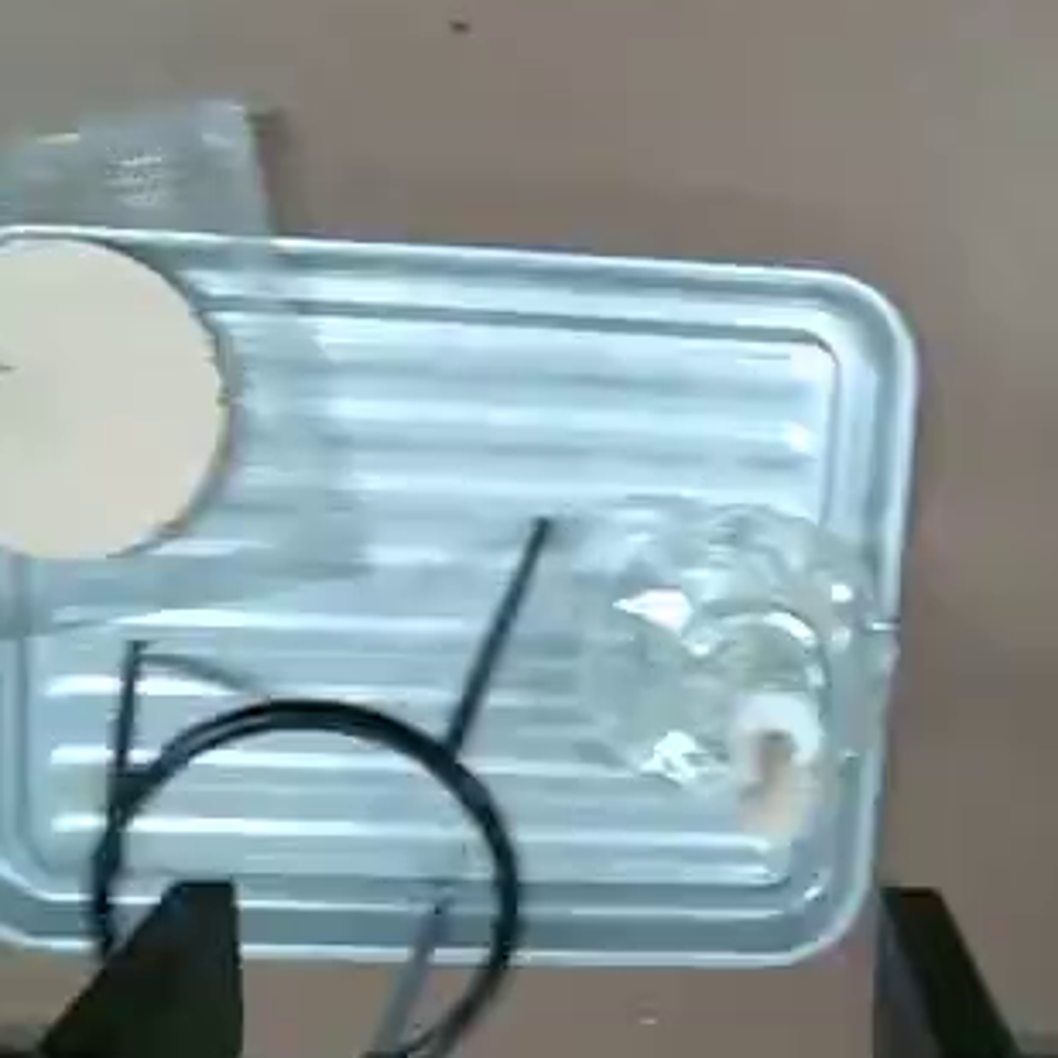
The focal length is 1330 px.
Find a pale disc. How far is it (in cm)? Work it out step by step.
Position in the image: (59, 409)
Endpoints: (58, 241), (58, 556)
Apparent size = 556 - 241 = 315 px
True size ≈ 8.2 cm
Depth = focal length × true size / apparent size = 1330 × 8.2 / 315 = 34.6 cm
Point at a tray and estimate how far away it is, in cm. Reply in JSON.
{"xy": [508, 388], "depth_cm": 36.1}
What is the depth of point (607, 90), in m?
0.352
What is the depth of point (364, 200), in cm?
35.3
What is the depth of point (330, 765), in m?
0.374
